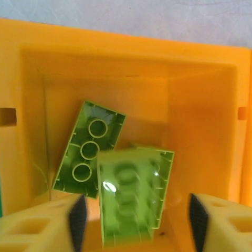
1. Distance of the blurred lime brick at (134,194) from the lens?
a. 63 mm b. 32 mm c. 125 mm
c. 125 mm
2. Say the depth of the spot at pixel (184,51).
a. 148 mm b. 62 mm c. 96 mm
c. 96 mm
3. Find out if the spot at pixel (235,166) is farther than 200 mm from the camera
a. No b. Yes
a. No
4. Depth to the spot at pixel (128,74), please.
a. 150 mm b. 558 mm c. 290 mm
a. 150 mm
